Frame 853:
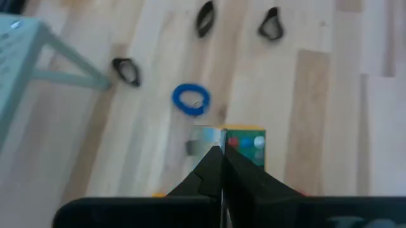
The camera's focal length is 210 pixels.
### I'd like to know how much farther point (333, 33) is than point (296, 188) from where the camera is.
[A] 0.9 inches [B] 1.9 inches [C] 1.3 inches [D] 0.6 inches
B

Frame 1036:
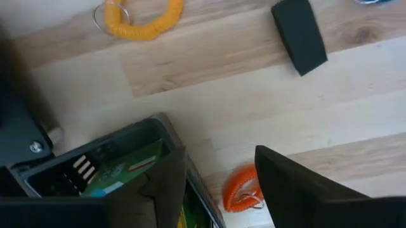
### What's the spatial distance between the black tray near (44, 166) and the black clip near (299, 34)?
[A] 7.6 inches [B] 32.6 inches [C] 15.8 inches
A

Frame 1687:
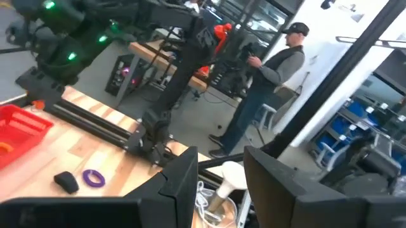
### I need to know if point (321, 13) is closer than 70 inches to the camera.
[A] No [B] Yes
A

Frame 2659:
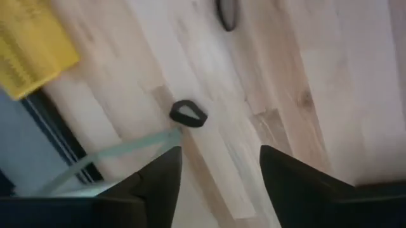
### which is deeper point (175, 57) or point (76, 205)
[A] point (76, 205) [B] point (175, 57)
B

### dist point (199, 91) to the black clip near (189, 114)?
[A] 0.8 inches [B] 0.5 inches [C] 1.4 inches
C

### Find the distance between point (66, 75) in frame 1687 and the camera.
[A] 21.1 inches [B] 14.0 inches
B

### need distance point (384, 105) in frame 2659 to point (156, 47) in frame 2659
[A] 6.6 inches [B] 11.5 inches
B

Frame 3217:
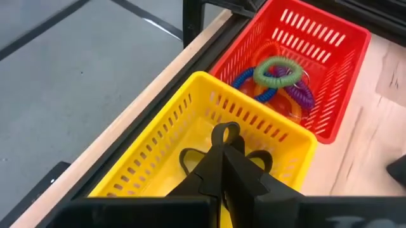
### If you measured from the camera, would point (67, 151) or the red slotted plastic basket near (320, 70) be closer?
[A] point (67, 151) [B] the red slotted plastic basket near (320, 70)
B

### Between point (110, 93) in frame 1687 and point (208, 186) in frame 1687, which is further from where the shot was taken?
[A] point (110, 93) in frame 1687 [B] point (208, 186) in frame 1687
A

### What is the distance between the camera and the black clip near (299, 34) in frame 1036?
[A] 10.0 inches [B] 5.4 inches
B

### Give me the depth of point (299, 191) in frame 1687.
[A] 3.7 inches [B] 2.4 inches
B

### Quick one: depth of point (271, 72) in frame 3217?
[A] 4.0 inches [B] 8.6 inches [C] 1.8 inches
B

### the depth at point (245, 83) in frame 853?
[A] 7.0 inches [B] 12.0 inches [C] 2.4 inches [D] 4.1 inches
B

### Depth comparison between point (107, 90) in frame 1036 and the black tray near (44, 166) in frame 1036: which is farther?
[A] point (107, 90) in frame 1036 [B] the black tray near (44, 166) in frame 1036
A

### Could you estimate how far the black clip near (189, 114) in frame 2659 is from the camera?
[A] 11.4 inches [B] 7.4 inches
A

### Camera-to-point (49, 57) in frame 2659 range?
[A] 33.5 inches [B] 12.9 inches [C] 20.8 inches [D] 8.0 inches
B

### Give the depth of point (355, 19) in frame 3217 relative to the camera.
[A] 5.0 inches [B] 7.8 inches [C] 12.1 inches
C

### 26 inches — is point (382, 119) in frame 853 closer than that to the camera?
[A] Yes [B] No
A

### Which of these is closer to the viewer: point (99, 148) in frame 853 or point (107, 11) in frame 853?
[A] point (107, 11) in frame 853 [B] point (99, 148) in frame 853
B

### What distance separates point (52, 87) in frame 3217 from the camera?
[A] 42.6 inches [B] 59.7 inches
A

